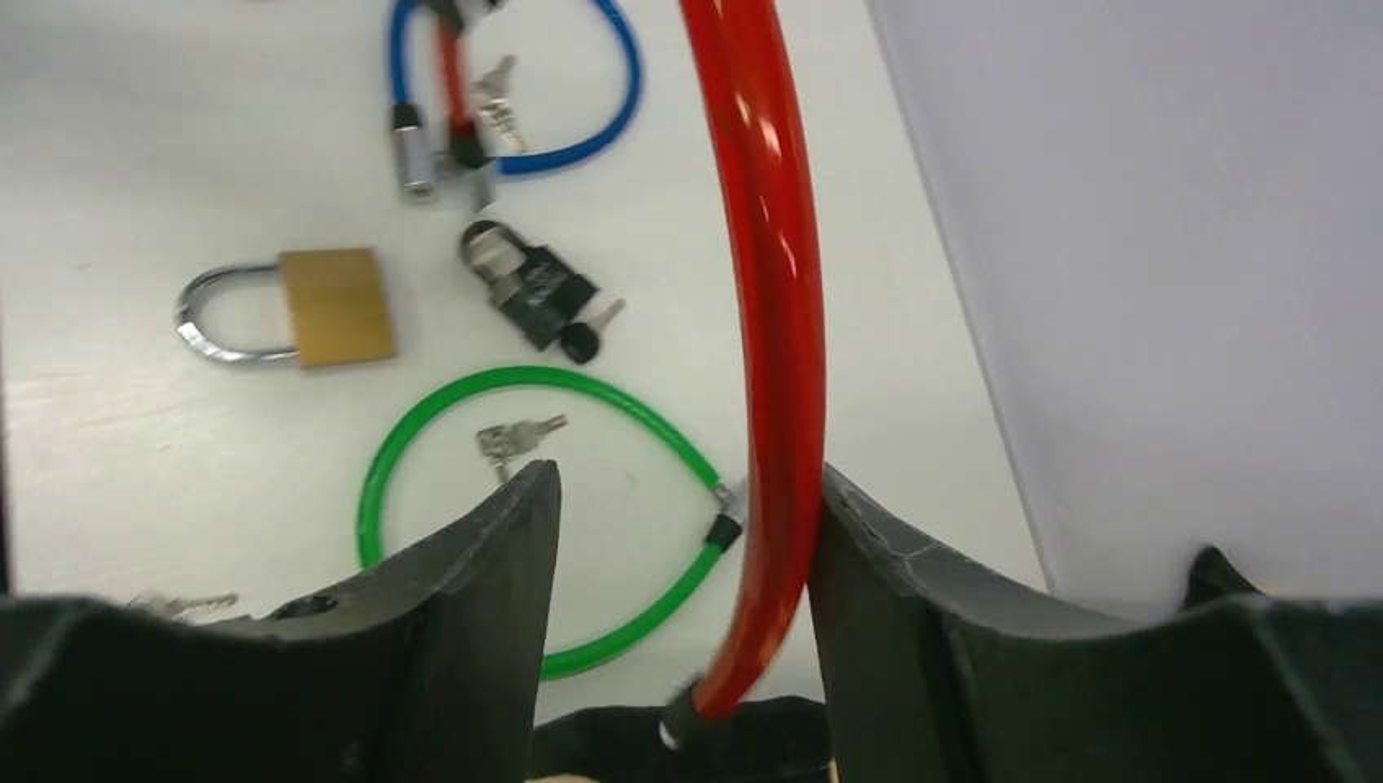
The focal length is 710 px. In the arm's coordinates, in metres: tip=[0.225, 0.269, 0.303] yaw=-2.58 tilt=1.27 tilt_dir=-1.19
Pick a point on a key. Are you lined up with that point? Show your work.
Key: at (578, 338)
Where the gripper would land if it went straight down: (423, 573)
Gap right in the picture ≈ 0.078 m
Gap up in the picture ≈ 0.154 m
Picture right, in the arm's axes = (cos(yaw), sin(yaw)) = (cos(-2.58), sin(-2.58)) = (-0.846, -0.533)
Picture up, in the arm's axes = (-sin(yaw), cos(yaw)) = (0.533, -0.846)
Move = gap right * picture right + gap up * picture up = 0.078 * (-0.846, -0.533) + 0.154 * (0.533, -0.846) = (0.016, -0.172) m
Target = tip + move = (0.225, 0.269) + (0.016, -0.172) = (0.241, 0.097) m
Distance to move = sqrt(0.016^2 + (-0.172)^2) = 0.173 m
Lined up (within 0.02 m)? 0.173 >= 0.02, so no
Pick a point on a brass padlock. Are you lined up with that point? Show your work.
Brass padlock: at (343, 330)
Where the gripper would land if it went straight down: (423, 573)
Gap right in the picture ≈ -0.061 m
Gap up in the picture ≈ 0.127 m
Picture right, in the arm's axes = (cos(yaw), sin(yaw)) = (cos(-2.58), sin(-2.58)) = (-0.846, -0.533)
Picture up, in the arm's axes = (-sin(yaw), cos(yaw)) = (0.533, -0.846)
Move = gap right * picture right + gap up * picture up = -0.061 * (-0.846, -0.533) + 0.127 * (0.533, -0.846) = (0.119, -0.075) m
Target = tip + move = (0.225, 0.269) + (0.119, -0.075) = (0.344, 0.194) m
Distance to move = sqrt(0.119^2 + (-0.075)^2) = 0.141 m
Lined up (within 0.02 m)? 0.141 >= 0.02, so no
